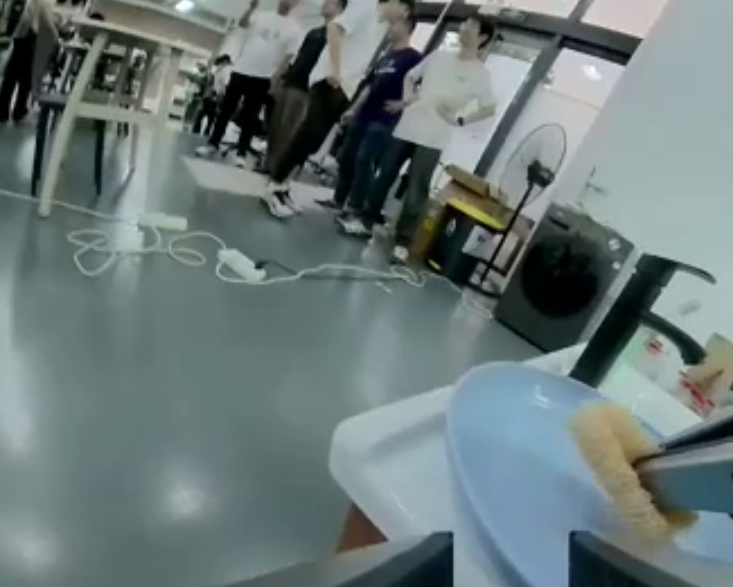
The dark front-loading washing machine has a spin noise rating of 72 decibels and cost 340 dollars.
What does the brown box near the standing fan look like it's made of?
Cardboard

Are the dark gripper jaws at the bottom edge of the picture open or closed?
The jaws at the bottom edge are open, with a gap between them.

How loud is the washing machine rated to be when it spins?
The washing machine's spin noise is rated at 72 decibels.

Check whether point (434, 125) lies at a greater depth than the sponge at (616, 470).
Yep

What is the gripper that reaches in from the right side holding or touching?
It is holding a fuzzy, tan-yellow sponge-like object against a blue plate.

